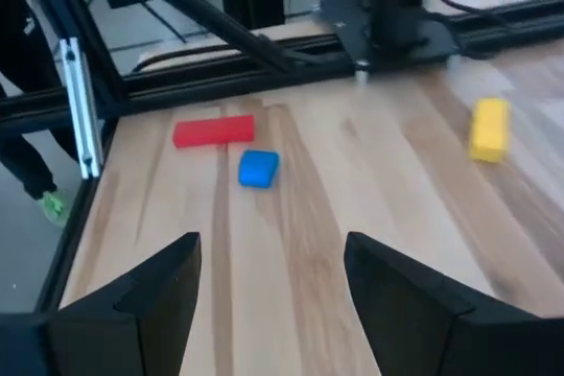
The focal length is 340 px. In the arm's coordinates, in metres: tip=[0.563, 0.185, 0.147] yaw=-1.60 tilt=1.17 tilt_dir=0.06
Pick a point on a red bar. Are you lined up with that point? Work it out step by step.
Red bar: at (213, 131)
Going straight down, the gripper lands: below the picture
Gap right in the picture ≈ -0.070 m
Gap up in the picture ≈ 0.248 m
Picture right, in the arm's axes = (cos(yaw), sin(yaw)) = (cos(-1.60), sin(-1.60)) = (-0.029, -1.000)
Picture up, in the arm's axes = (-sin(yaw), cos(yaw)) = (1.000, -0.029)
Move = gap right * picture right + gap up * picture up = -0.070 * (-0.029, -1.000) + 0.248 * (1.000, -0.029) = (0.250, 0.063) m
New position = tip + move = (0.563, 0.185) + (0.250, 0.063) = (0.813, 0.248) m
Distance to move = sqrt(0.250^2 + 0.063^2) = 0.258 m
Lined up (within 0.02 m)? 0.258 >= 0.02, so no
